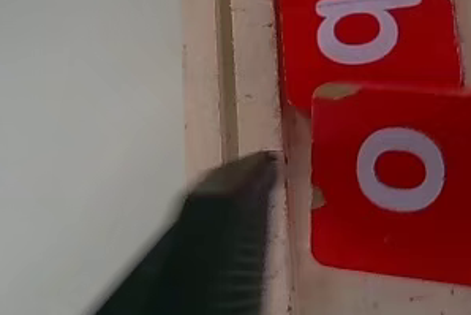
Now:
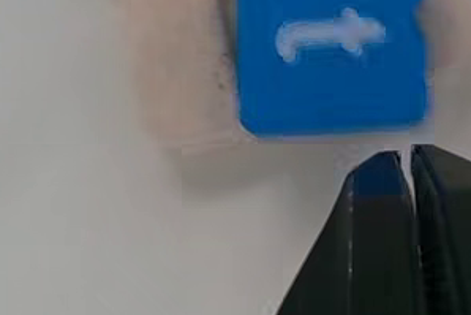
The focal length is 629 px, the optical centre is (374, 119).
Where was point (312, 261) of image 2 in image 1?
on the gripper
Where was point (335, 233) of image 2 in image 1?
on the gripper
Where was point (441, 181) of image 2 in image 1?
on the gripper
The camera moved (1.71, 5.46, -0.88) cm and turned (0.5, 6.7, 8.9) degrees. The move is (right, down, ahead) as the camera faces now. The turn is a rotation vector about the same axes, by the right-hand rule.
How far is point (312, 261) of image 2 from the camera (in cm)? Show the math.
Match in image 1: it moves with the camera, so can't triangulate
Depth by eye ≈ 7.1 cm
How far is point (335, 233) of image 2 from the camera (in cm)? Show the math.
Match in image 1: it moves with the camera, so can't triangulate
Depth by eye ≈ 7.3 cm
